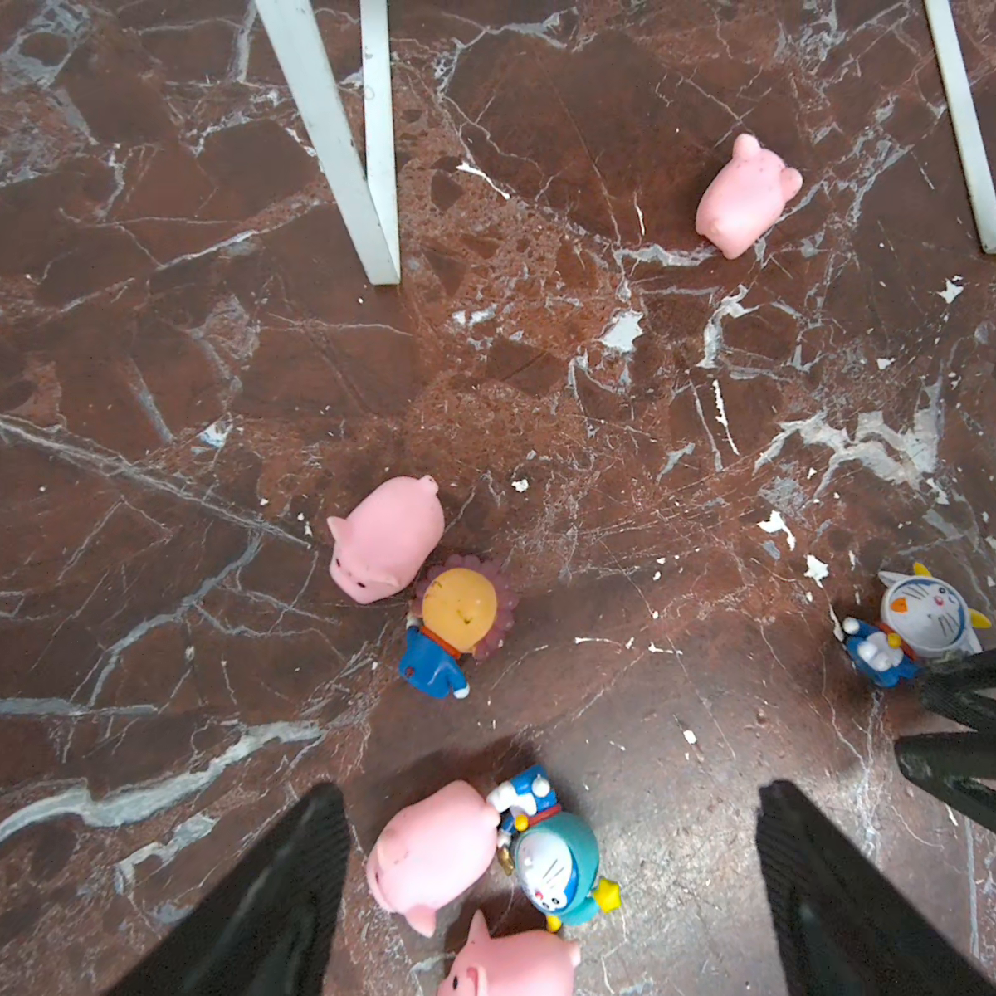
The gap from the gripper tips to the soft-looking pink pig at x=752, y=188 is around 23.6 cm.
